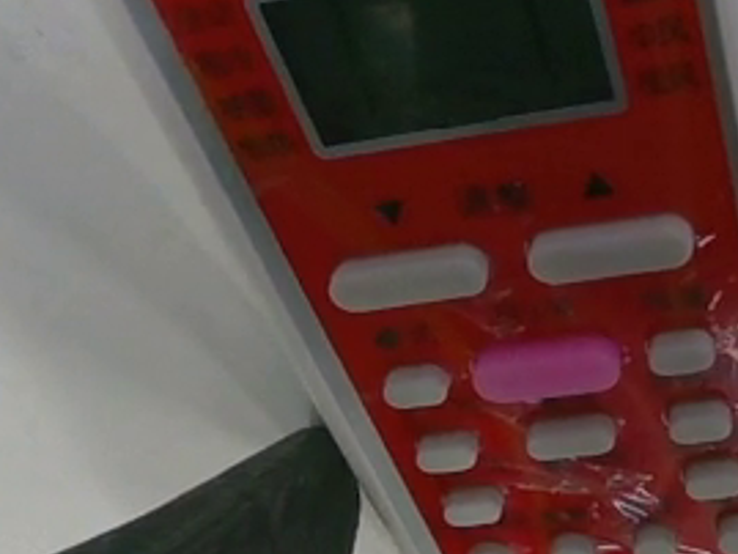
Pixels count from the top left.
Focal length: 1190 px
distance camera to the surface at (242, 179) = 0.11 metres
distance camera to the surface at (668, 497) = 0.12 metres
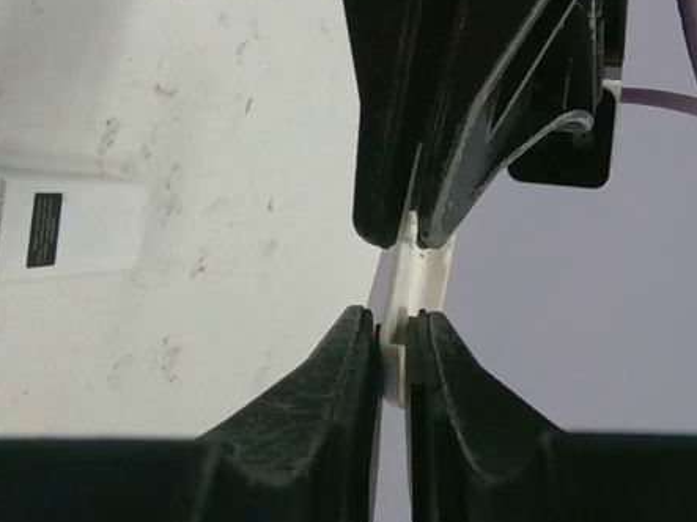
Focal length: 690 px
distance camera to the small white rectangular remote control at pixel (59, 227) = 0.35 metres
distance camera to the surface at (660, 360) = 0.73 metres
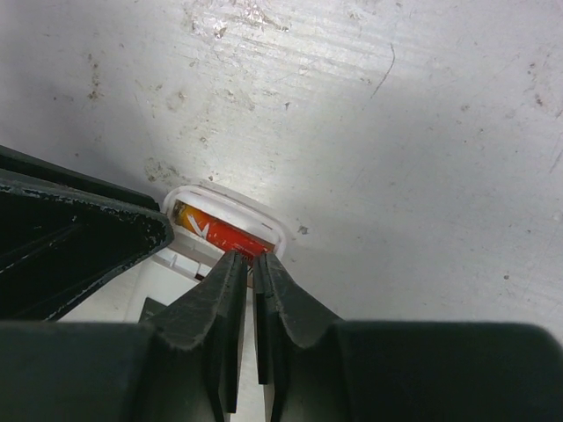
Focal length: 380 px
distance camera to the reddish battery at pixel (224, 233) = 0.16 metres
distance camera to the surface at (475, 118) = 0.14 metres
